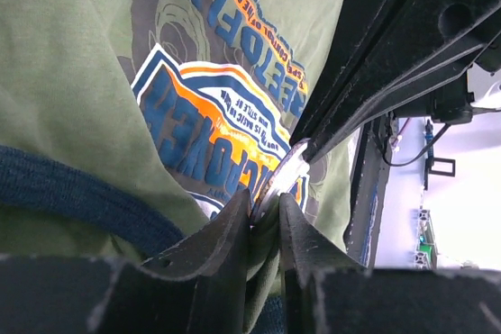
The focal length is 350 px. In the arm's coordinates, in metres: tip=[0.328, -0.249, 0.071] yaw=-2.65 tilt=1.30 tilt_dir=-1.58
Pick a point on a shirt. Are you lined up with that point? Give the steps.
Shirt: at (74, 57)
Spot straight below the gripper: (172, 198)
Gap right in the picture ≈ -0.065 m
Gap up in the picture ≈ 0.046 m
Picture right, in the arm's axes = (cos(yaw), sin(yaw)) = (cos(-2.65), sin(-2.65)) = (-0.882, -0.472)
Picture up, in the arm's axes = (-sin(yaw), cos(yaw)) = (0.472, -0.882)
Move = gap right × picture right + gap up × picture up = -0.065 × (-0.882, -0.472) + 0.046 × (0.472, -0.882) = (0.079, -0.010) m
New position = tip + move = (0.328, -0.249) + (0.079, -0.010) = (0.407, -0.259) m
Distance to move = √(0.079² + (-0.010)²) = 0.080 m
Lined up (within 0.02 m)? 0.080 ≥ 0.02, so no
